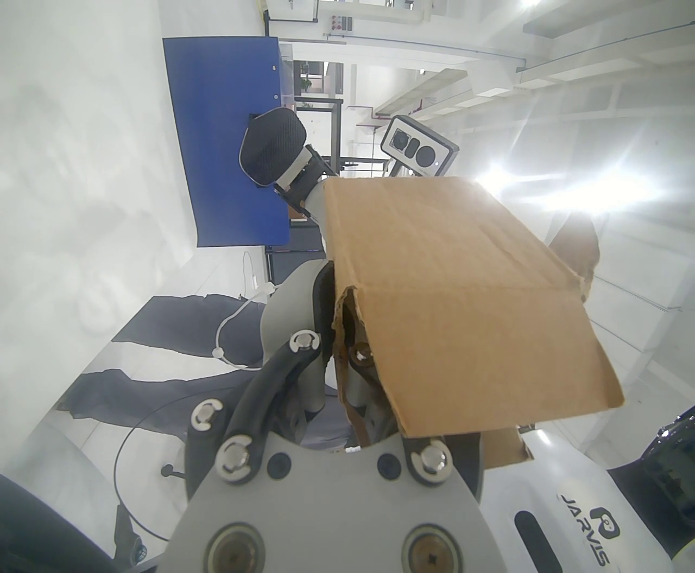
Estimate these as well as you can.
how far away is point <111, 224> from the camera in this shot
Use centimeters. 28.1 centimeters.
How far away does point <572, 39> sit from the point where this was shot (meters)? 3.472 meters.
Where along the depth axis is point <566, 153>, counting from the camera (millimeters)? 3961 millimeters.
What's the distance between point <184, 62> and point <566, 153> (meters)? 5.596 meters.
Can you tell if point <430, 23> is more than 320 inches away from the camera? No.
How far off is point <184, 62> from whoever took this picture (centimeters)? 43.5 centimeters.
